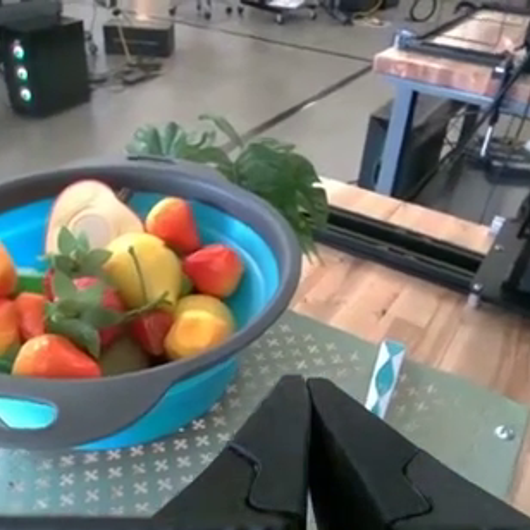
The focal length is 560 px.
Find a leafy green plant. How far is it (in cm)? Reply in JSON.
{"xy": [260, 162], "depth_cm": 40.4}
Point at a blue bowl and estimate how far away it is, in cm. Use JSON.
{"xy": [50, 413], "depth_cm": 19.9}
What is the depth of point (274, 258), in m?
0.301
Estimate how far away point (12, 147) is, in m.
3.057
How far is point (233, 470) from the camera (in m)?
0.069
